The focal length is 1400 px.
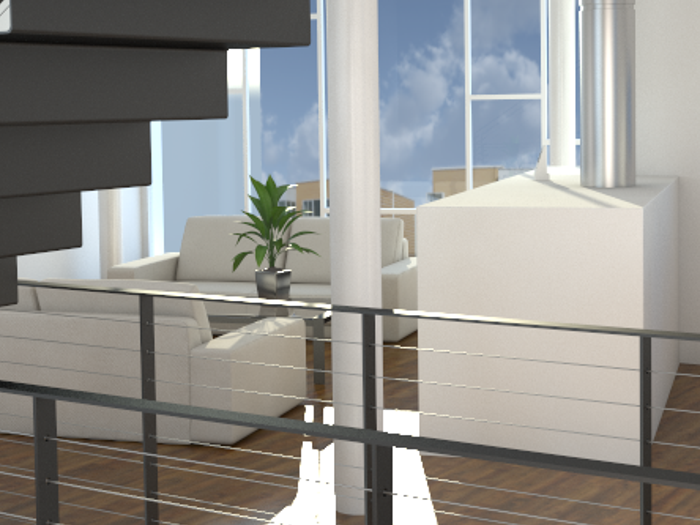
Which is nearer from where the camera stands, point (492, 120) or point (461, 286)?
point (461, 286)

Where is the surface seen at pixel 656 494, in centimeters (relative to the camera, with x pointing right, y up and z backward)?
(93, -70, -425)

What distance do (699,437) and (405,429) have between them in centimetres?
104

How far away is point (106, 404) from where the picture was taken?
2323mm

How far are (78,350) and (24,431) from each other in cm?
38

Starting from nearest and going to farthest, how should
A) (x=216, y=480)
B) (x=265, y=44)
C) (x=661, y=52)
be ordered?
(x=265, y=44), (x=216, y=480), (x=661, y=52)

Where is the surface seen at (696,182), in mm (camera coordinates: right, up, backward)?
(1538, 358, -6180)

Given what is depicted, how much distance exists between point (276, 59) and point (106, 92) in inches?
257

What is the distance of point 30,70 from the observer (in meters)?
2.82

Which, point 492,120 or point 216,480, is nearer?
point 216,480

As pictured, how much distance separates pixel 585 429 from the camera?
460 cm

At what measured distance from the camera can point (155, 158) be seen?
978 centimetres

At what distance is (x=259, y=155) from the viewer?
376 inches

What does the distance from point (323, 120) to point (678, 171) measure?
11.9 feet

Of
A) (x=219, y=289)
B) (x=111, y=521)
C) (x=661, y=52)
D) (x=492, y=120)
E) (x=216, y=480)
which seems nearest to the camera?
(x=111, y=521)

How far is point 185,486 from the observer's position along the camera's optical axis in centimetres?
444

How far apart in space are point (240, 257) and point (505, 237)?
6.84 feet

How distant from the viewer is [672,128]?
6.21m

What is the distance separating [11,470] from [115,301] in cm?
72

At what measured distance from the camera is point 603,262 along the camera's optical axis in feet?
14.8

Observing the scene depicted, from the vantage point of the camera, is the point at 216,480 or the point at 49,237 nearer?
the point at 49,237

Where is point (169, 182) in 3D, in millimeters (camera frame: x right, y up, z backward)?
(-1261, 564, -9770)

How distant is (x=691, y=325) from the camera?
20.6 ft
